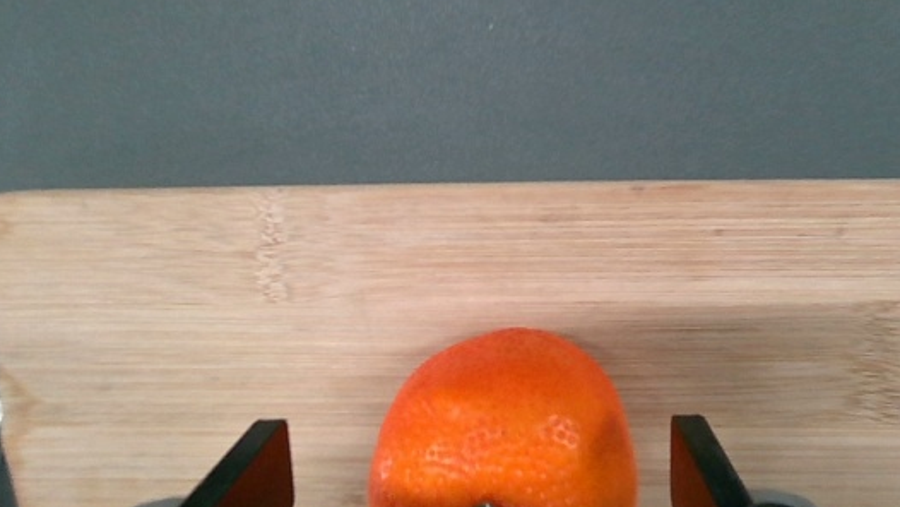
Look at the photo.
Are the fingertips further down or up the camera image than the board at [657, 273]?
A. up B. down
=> B
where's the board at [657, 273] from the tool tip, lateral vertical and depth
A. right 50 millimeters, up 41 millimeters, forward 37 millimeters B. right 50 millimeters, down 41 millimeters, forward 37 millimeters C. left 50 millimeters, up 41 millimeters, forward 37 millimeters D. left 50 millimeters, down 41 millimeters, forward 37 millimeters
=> A
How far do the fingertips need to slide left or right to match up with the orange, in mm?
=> Right 6 millimeters.
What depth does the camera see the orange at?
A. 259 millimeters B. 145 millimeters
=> B
